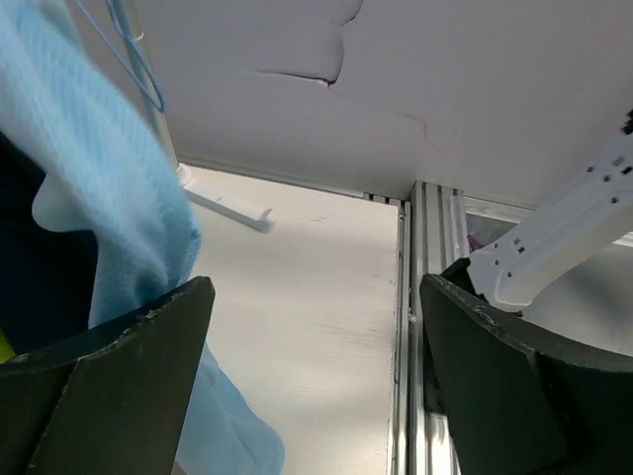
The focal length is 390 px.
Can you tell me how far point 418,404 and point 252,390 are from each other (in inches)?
7.99

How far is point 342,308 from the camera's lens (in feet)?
1.78

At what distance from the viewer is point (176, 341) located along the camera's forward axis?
114 millimetres

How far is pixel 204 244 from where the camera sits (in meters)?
0.58

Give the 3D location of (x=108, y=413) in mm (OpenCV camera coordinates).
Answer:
(-43, 35, 78)

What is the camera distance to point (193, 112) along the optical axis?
2.227 feet

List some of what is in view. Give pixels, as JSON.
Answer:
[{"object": "light blue shorts", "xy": [99, 178]}]

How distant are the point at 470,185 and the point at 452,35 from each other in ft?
0.91

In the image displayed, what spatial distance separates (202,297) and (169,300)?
0.077 feet

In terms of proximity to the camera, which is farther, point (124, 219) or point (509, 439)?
point (124, 219)

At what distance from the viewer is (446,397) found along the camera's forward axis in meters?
0.12

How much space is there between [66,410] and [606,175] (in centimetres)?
36.2

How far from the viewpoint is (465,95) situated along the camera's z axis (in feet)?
1.89

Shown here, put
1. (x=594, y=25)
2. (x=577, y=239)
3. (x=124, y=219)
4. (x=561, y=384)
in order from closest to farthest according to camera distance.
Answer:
(x=561, y=384), (x=124, y=219), (x=577, y=239), (x=594, y=25)

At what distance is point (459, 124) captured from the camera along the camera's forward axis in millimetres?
614

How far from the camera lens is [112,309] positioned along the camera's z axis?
0.388 ft

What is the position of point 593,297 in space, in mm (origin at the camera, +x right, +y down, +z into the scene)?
(434, 90, 606)

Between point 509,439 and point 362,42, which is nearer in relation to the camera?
point 509,439
